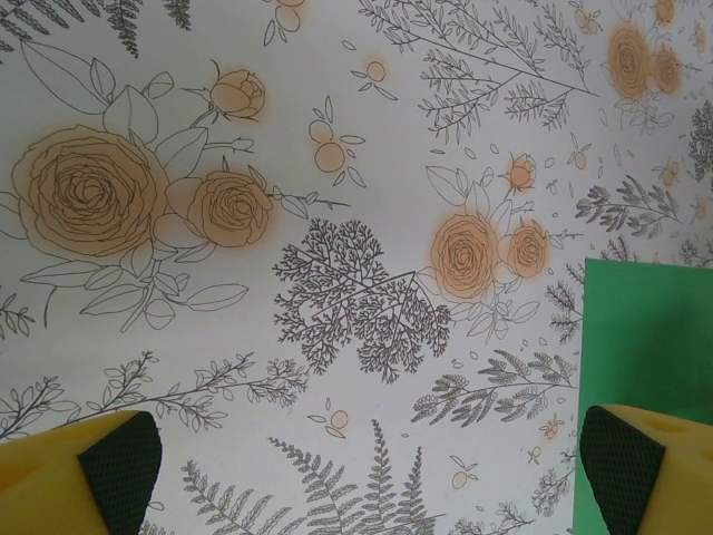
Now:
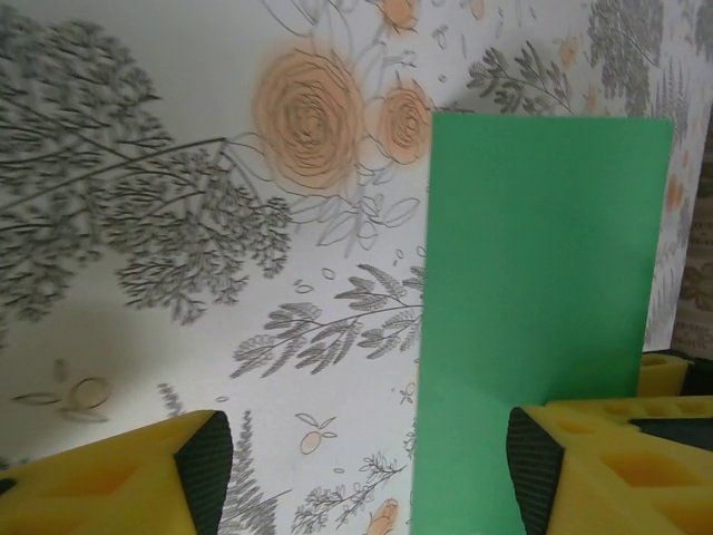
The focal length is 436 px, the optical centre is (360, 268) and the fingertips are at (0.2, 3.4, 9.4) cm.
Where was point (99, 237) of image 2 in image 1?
[351, 330]
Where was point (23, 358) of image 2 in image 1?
[313, 394]
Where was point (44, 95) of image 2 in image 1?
[335, 258]
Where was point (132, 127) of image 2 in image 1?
[369, 270]
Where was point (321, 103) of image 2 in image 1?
[470, 243]
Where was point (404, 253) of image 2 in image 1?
[529, 342]
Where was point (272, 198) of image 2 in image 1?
[439, 306]
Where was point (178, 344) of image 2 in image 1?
[384, 396]
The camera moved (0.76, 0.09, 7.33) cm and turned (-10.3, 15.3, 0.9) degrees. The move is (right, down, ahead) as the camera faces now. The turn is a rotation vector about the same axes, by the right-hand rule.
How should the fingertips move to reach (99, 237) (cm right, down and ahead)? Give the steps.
Match in image 1: (351, 330)
Lens distortion: small
With the camera's turn undone = (351, 330) rotated by (10.3, -15.3, -0.9) degrees = (232, 253)
Disparity in x = 232 − 99 = 133 px
Pixels from centre = 232 − 360 = -128 px
Depth = (focal length × move right − pixels from centre × move ahead) ÷ disparity = (436 × 0.76 − (-128) × 7.33) ÷ 133 = (331.36 − (-938.24)) ÷ 133 = 1269.6 ÷ 133 = 9.5 cm
Right of the camera = (x − centre x) × depth ÷ focal length = (99 − 360) × 9.5 ÷ 436 = -5.7 cm
Down from the camera = (y − centre y) × depth ÷ focal length = (237 − 268) × 9.5 ÷ 436 = -0.7 cm
Offset = (right, down, depth) − fingertips = (-5.7, -0.7, 9.5) − (0.2, 3.4, 9.4) = (-5.9, -4.1, 0.1) cm
Between the fingers? no
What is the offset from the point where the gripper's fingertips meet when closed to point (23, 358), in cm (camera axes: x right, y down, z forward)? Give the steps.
Match in image 1: (313, 394)
Lens distortion: small
With the camera's turn undone = (313, 394) rotated by (10.3, -15.3, -0.9) degrees = (194, 319)
Disparity in x = 194 − 23 = 171 px
Pixels from centre = 194 − 360 = -166 px
Depth = (focal length × move right − pixels from centre × move ahead) ÷ disparity = (436 × 0.76 − (-166) × 7.33) ÷ 171 = (331.36 − (-1216.78)) ÷ 171 = 1548.14 ÷ 171 = 9.1 cm
Right of the camera = (x − centre x) × depth ÷ focal length = (23 − 360) × 9.1 ÷ 436 = -7.0 cm
Down from the camera = (y − centre y) × depth ÷ focal length = (358 − 268) × 9.1 ÷ 436 = 1.9 cm
Offset = (right, down, depth) − fingertips = (-7.0, 1.9, 9.1) − (0.2, 3.4, 9.4) = (-7.2, -1.5, -0.3) cm
Between the fingers? no
